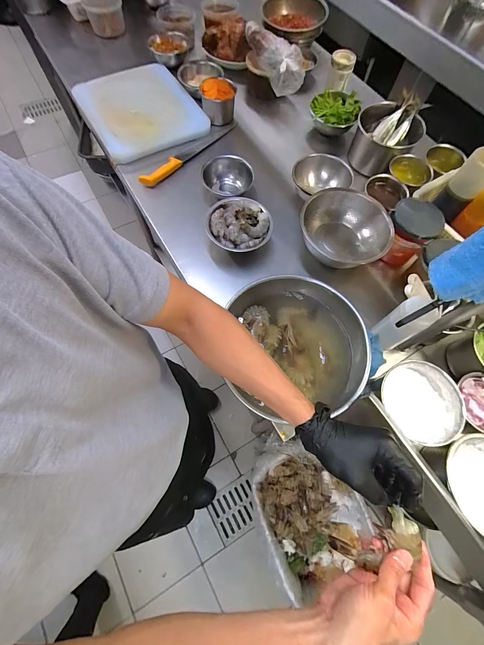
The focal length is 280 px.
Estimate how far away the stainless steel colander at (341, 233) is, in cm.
75.8
